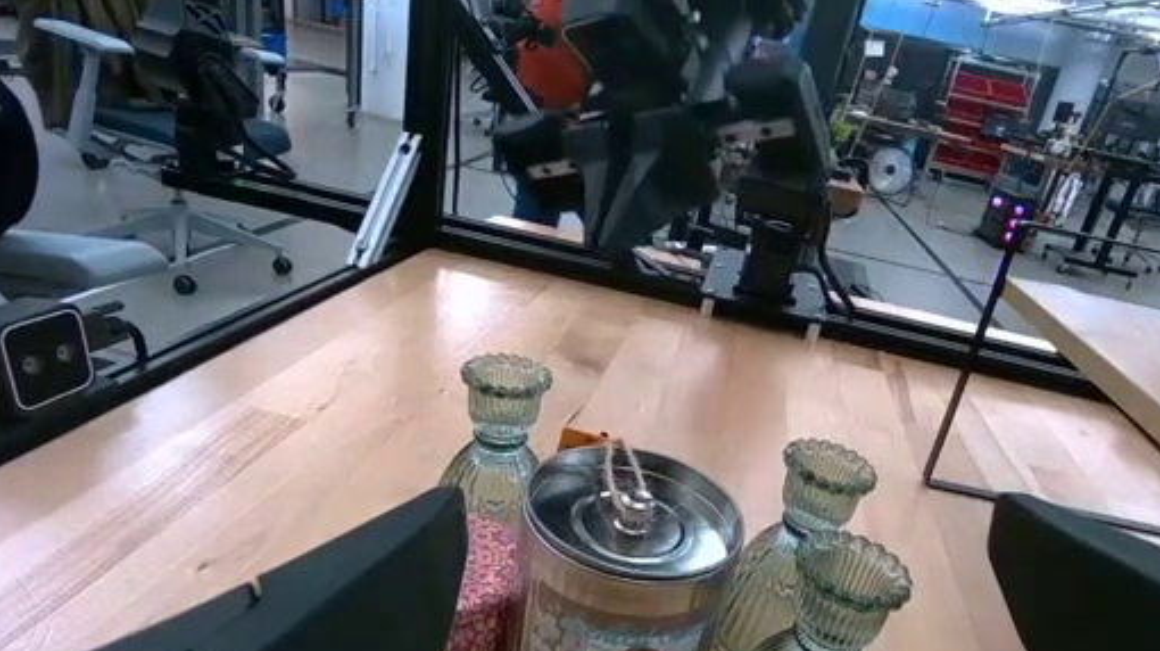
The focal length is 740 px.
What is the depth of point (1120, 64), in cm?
334.8
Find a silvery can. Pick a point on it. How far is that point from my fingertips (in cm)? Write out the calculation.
Where the fingertips would meet: at (738, 529), depth ≈ 10.9 cm
Silvery can: at (633, 524), depth ≈ 23.1 cm
Ahead = object depth - fingertip depth = 23.1 - 10.9 = 12.2 cm
Right of the fingertips ≈ -2.1 cm
Down from the fingertips ≈ 1.9 cm
Distance = sqrt(ahead^2 + right^2 + down^2) = sqrt(12.2^2 + (-2.1)^2 + 1.9^2) = 12.5 cm
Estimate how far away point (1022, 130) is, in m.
3.512
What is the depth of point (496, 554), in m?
0.290
